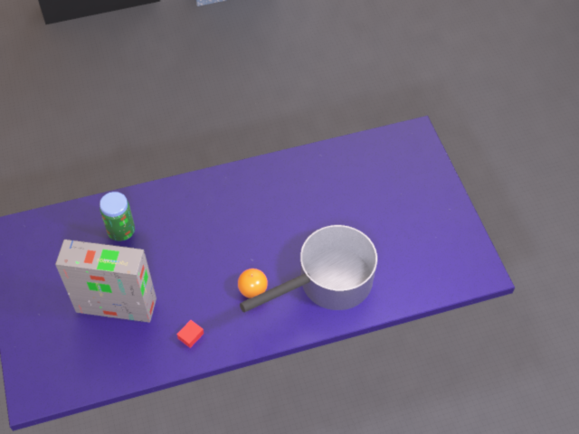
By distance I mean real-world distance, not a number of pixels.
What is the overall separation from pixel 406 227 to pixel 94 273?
2.457 feet

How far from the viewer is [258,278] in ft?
6.472

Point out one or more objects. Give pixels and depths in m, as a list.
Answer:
- box (107,280): 1.843 m
- pot (330,268): 2.052 m

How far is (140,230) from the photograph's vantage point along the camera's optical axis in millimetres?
2116

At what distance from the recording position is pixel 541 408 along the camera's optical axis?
279.8cm

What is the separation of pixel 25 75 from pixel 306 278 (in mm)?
2122

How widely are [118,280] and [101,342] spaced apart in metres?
0.194

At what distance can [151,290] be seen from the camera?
195.4 cm

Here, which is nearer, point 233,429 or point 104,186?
point 233,429

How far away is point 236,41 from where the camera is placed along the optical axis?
12.153 feet

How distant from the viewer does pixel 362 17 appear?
3.781 m

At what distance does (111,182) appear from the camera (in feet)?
10.815

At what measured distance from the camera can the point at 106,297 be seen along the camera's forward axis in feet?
6.252

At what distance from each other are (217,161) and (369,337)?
2.996 feet

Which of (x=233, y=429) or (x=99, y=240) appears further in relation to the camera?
(x=233, y=429)

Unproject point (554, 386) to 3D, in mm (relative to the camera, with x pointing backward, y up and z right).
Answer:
(-2839, -544, 849)

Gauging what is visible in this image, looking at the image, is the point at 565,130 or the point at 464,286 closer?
the point at 464,286

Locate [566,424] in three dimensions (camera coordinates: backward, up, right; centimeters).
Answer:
(-276.8, -64.9, 86.7)
